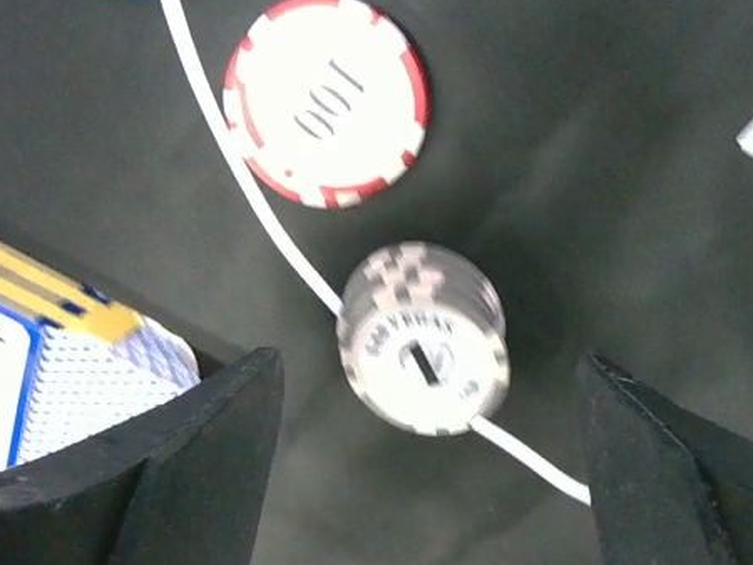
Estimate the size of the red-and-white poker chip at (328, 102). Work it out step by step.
Physical span ~ 4.1 cm
Endpoints: (278, 6), (375, 191)
Span in the image = sqrt((375 - 278)**2 + (191 - 6)**2) = 209 px
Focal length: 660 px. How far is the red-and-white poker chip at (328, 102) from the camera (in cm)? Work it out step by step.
Depth = focal length * physical span / span in the image = 660 * 4.1 / 209 = 12.9 cm
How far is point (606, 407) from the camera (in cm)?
12.4
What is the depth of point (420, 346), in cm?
15.3
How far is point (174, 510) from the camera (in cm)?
8.9
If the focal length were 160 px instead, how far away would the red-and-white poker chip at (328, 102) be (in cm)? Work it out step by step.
Depth = focal length * physical span / span in the image = 160 * 4.1 / 209 = 3.1 cm
